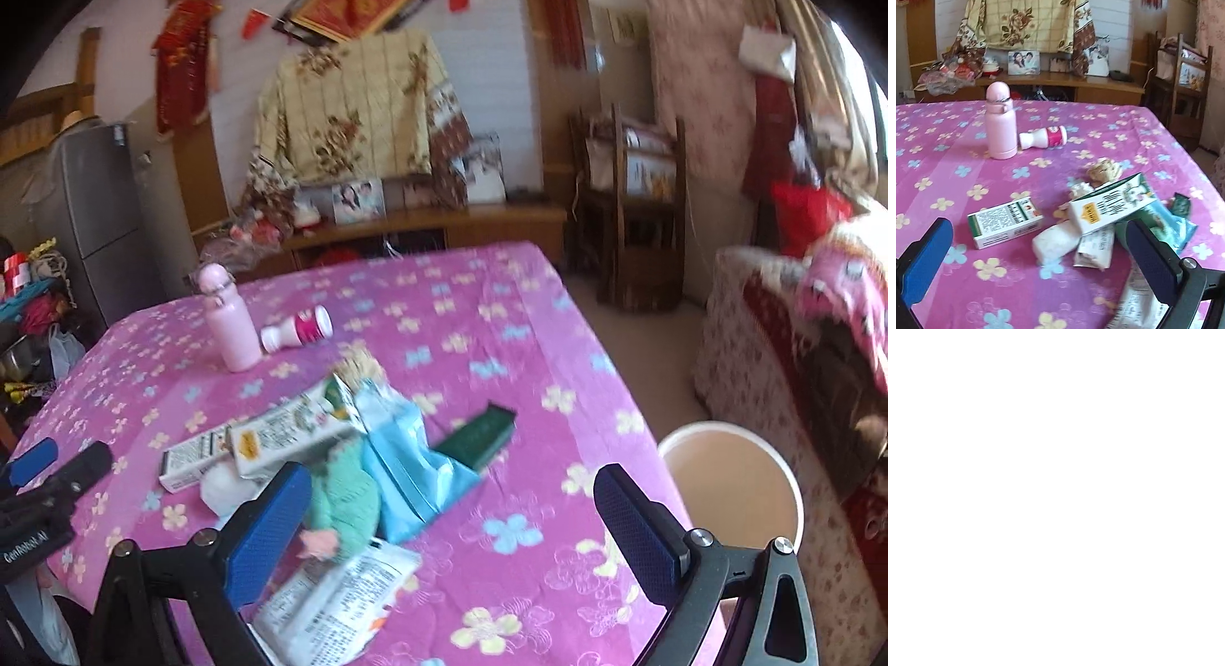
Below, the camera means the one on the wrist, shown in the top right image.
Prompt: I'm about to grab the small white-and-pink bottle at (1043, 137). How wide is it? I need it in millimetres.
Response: 49 mm wide.

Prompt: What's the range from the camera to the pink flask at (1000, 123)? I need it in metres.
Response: Around 0.41 m.

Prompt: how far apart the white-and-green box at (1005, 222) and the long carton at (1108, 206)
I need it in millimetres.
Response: approx 143 mm

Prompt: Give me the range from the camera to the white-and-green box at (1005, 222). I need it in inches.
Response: It's roughly 11 in from the lens.

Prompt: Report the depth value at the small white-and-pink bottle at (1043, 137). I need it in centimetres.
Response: Looks like 47 cm.

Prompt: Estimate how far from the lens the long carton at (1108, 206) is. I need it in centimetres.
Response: Close to 25 cm.

